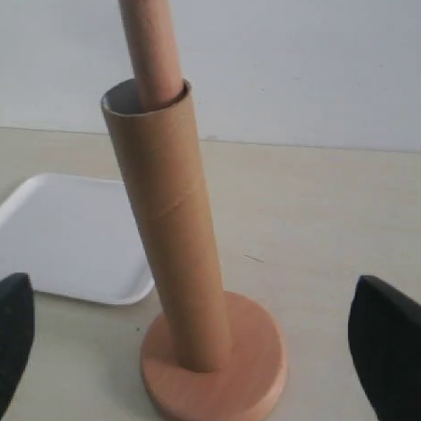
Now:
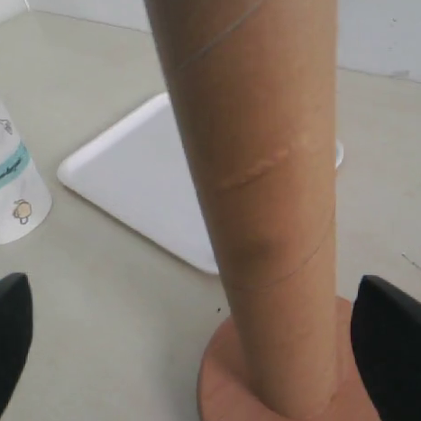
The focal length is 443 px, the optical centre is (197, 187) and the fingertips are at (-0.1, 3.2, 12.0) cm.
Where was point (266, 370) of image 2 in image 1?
[193, 335]
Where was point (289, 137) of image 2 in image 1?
[190, 184]
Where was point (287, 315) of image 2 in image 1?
[201, 287]
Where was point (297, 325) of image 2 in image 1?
[206, 294]
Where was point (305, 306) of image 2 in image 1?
[208, 280]
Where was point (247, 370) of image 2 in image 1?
[176, 350]
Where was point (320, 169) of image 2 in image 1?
[203, 198]
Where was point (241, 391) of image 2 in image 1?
[175, 369]
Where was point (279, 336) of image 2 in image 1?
[198, 305]
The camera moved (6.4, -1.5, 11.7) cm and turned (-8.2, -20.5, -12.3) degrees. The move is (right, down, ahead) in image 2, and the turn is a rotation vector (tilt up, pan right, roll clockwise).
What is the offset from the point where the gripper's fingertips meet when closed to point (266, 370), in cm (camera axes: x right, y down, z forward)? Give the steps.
In image 1: (193, 335)
Lens distortion: small
Corrected for the turn = (193, 335) rotated by (8.2, 20.5, 12.3) degrees = (328, 286)
Disparity in y = 286 - 370 = -84 px
Pixels from centre = 286 - 187 = 99 px
Depth = (focal length * move down - pixels from centre * move ahead) / disparity = (443 * (-1.5) - 99 * 11.7) / (-84) = (-664.5 - 1158.3) / (-84) = -1822.8 / (-84) = 21.7 cm
Right of the camera = (x - centre x) * depth / focal length = (266 - 197) * 21.7 / 443 = 3.4 cm
Down from the camera = (y - centre y) * depth / focal length = (370 - 187) * 21.7 / 443 = 9.0 cm
Offset = (right, down, depth) - fingertips = (3.4, 9.0, 21.7) - (-0.1, 3.2, 12.0) = (3.5, 5.8, 9.7) cm
Between the fingers? no
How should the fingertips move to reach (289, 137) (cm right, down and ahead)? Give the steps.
In image 1: (190, 184)
Lens distortion: small
Corrected for the turn = (190, 184) rotated by (8.2, 20.5, 12.3) degrees = (363, 134)
Disparity in x = 363 - 289 = 74 px
Pixels from centre = 363 - 197 = 166 px
Depth = (focal length * move right - pixels from centre * move ahead) / disparity = (443 * 6.4 - 166 * 11.7) / 74 = (2835.2 - 1942.2) / 74 = 893 / 74 = 12.1 cm
Right of the camera = (x - centre x) * depth / focal length = (289 - 197) * 12.1 / 443 = 2.5 cm
Down from the camera = (y - centre y) * depth / focal length = (137 - 187) * 12.1 / 443 = -1.4 cm
Offset = (right, down, depth) - fingertips = (2.5, -1.4, 12.1) - (-0.1, 3.2, 12.0) = (2.6, -4.6, 0.1) cm
Between the fingers? no
